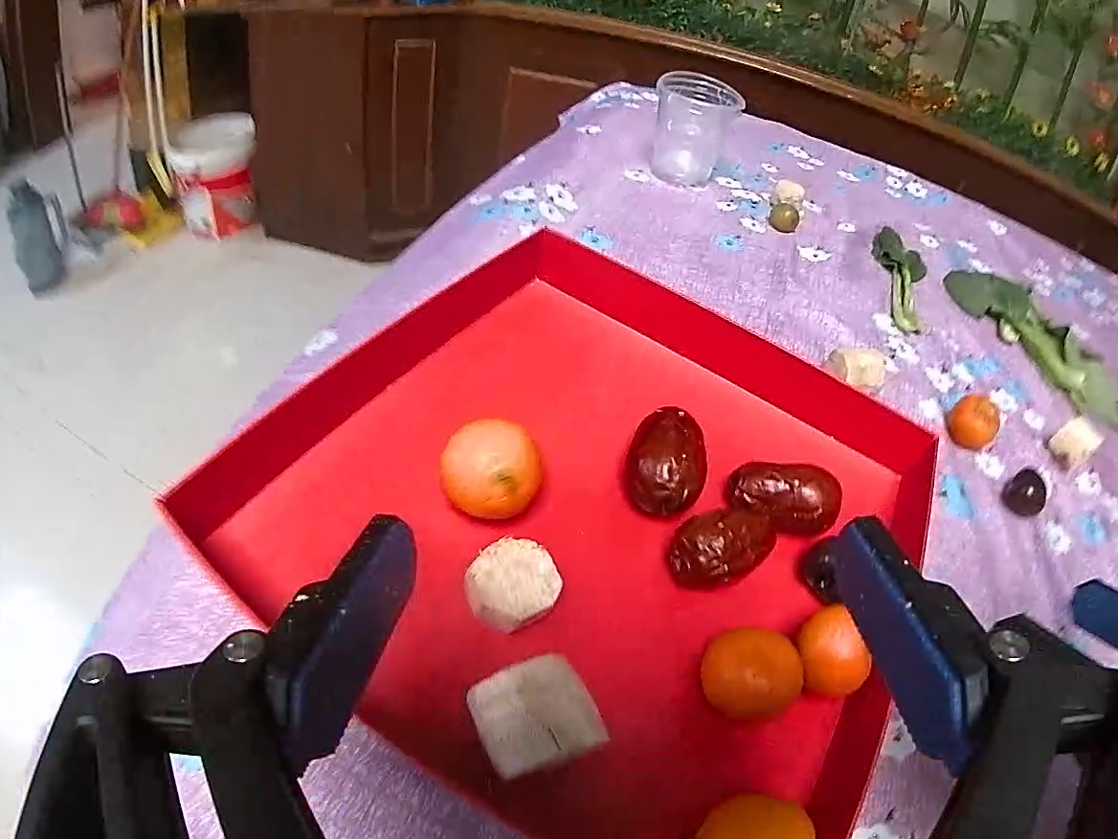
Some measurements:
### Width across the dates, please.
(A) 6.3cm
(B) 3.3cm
(B) 3.3cm

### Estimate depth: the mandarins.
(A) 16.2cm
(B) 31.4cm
(A) 16.2cm

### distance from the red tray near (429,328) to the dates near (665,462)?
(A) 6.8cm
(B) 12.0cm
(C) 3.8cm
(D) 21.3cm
(B) 12.0cm

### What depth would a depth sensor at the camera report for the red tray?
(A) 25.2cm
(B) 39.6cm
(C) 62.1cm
(A) 25.2cm

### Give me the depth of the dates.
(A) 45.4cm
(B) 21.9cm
(B) 21.9cm

